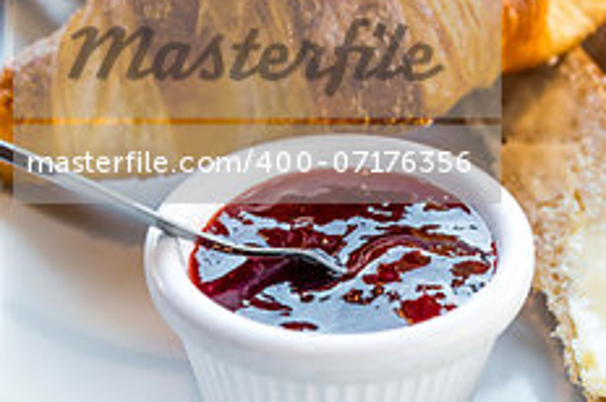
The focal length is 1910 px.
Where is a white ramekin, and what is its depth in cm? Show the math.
Pixel: (338, 371)
Edge pixels: (186, 351), (505, 327)
Span in pixels = sqrt((505 - 186)**2 + (351 - 327)**2) = 320 px
Real span ~ 6.6 cm
Distance from the camera = focal length * real span / span in pixels = 1910 * 6.6 / 320 = 39.4 cm
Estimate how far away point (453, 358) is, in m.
0.391
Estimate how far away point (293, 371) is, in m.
0.385
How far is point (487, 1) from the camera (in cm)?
45.6
